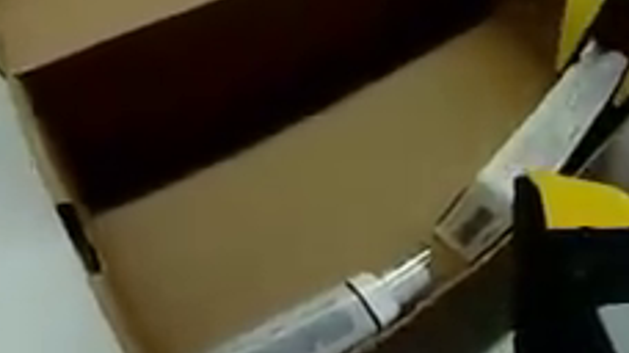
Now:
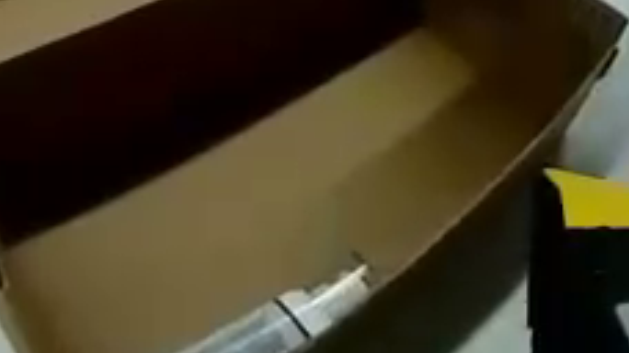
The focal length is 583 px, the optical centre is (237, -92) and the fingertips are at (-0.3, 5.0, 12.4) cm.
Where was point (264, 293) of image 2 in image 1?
[336, 275]
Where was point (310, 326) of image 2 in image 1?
[377, 309]
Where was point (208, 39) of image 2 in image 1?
[295, 23]
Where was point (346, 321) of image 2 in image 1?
[410, 306]
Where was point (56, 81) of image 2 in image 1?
[147, 59]
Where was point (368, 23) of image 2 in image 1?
[443, 11]
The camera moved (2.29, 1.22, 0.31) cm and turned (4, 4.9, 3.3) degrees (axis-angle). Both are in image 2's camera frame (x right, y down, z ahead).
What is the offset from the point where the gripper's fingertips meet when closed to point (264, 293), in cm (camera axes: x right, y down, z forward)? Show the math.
Same point in image 1: (336, 275)
Lens distortion: too large to triangulate
Estimated depth ≈ 21.4 cm
Right of the camera ≈ 1.2 cm
Down from the camera ≈ 16.8 cm
Offset = (right, down, depth) - fingertips = (1.2, 16.8, 21.4) - (-0.3, 5.0, 12.4) = (1.5, 11.8, 9.0) cm
If I closed now, would that point be between the fingertips? no
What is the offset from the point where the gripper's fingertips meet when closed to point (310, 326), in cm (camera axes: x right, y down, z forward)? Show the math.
Same point in image 1: (377, 309)
Lens distortion: too large to triangulate
Estimated depth ≈ 17.9 cm
Right of the camera ≈ 2.8 cm
Down from the camera ≈ 15.9 cm
Offset = (right, down, depth) - fingertips = (2.8, 15.9, 17.9) - (-0.3, 5.0, 12.4) = (3.1, 10.9, 5.5) cm
If I closed now, would that point be between the fingertips? no
